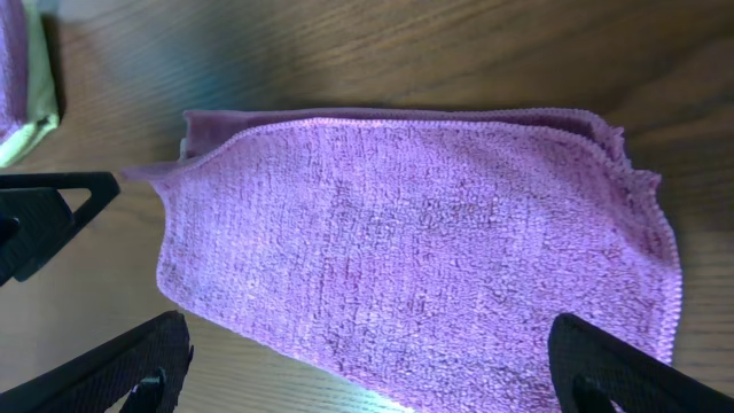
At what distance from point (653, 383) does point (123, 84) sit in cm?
40.9

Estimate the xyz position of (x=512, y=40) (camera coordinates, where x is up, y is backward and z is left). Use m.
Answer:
(0.077, -0.173, -0.069)

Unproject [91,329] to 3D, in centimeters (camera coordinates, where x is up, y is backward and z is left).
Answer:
(-11.8, -34.9, 25.8)

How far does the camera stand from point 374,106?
207mm

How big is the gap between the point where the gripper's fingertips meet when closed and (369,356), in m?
0.119

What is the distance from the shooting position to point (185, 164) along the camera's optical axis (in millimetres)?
273

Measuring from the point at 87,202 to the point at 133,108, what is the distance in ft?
0.460

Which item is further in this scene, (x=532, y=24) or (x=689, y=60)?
(x=532, y=24)

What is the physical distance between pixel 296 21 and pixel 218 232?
6.03 inches

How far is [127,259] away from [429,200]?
0.278 m

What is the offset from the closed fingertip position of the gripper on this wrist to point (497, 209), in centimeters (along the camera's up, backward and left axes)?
(3.3, -7.7, -6.2)

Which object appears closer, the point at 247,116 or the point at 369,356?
the point at 369,356

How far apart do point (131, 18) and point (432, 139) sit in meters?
0.318

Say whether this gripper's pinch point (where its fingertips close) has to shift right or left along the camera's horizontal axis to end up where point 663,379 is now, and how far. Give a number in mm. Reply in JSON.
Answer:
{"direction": "right", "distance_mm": 51}

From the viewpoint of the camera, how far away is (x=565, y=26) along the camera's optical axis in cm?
16.2

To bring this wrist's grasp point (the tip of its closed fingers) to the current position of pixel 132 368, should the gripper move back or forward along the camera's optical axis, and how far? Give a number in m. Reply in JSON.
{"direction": "back", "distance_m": 0.021}

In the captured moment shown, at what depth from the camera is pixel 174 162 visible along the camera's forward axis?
0.947 feet

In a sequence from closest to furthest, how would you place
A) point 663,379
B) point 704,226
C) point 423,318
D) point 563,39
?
point 663,379 → point 704,226 → point 563,39 → point 423,318

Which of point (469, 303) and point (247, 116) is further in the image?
point (247, 116)

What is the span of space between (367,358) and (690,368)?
0.139 m

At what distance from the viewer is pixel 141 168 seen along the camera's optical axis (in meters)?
0.311

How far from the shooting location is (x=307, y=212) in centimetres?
22.8

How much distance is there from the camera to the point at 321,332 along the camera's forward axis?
0.219 meters

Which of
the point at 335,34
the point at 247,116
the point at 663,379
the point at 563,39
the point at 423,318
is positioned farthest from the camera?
the point at 247,116

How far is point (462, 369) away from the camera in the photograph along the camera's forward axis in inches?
7.04

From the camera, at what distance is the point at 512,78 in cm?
17.2

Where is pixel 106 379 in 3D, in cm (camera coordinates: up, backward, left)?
(-3.1, -6.7, 4.7)
